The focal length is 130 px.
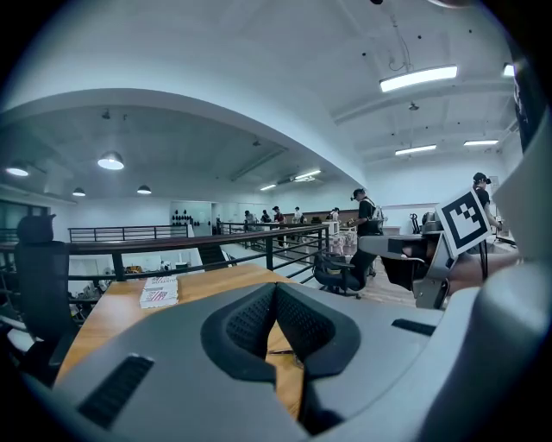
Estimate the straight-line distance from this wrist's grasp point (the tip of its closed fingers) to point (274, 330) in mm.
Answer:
411

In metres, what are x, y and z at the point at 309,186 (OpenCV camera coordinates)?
(1.698, -1.781, 6.598)

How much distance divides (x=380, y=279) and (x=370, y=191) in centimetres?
425.7

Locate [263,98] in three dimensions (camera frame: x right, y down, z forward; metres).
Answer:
(-0.188, -1.730, 1.463)

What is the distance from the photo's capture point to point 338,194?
582.5cm

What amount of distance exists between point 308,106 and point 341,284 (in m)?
3.356

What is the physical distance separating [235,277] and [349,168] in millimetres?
4108

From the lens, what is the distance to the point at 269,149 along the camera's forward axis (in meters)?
4.677

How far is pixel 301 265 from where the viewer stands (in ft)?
10.622

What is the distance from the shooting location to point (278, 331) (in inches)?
14.29

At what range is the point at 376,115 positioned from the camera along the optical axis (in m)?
2.591

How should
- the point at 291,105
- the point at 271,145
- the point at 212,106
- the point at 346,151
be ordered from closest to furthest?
the point at 212,106, the point at 291,105, the point at 346,151, the point at 271,145

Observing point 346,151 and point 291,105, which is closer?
point 291,105

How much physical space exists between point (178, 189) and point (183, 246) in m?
5.976

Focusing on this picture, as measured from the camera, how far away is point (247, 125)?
1.449m

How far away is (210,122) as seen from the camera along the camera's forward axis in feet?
9.556

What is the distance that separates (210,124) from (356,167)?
194.67 inches

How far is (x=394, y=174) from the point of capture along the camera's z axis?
171.04 inches

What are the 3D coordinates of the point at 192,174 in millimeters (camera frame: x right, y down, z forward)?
(-4030, -2178, 5474)

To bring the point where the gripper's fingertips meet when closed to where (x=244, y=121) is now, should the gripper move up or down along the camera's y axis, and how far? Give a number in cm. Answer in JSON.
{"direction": "up", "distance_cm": 127.1}

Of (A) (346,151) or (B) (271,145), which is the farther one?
(B) (271,145)

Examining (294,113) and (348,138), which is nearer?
(294,113)

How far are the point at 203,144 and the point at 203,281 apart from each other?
4.944 meters

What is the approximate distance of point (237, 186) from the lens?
6.652 metres

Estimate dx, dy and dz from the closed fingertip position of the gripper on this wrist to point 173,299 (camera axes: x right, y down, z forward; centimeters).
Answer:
(-47.0, 30.6, 33.3)

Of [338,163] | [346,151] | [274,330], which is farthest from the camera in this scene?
[346,151]

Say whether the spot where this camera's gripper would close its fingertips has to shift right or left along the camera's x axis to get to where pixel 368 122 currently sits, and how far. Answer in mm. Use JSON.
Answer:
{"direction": "right", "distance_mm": 2794}
